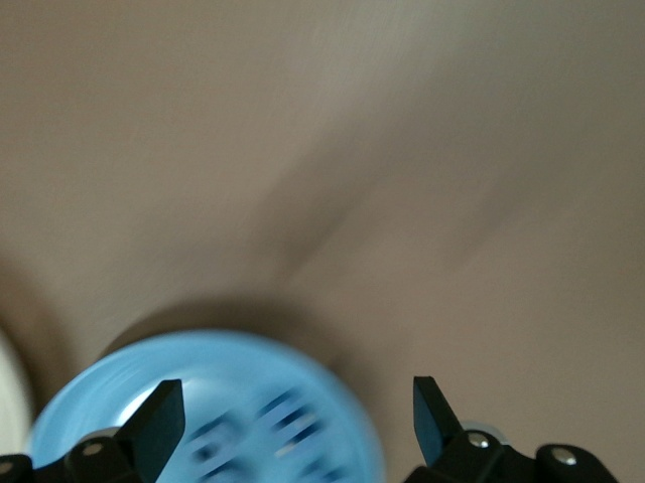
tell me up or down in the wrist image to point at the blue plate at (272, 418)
down

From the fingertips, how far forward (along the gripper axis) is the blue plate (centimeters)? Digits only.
6.4

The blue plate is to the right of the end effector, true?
nope

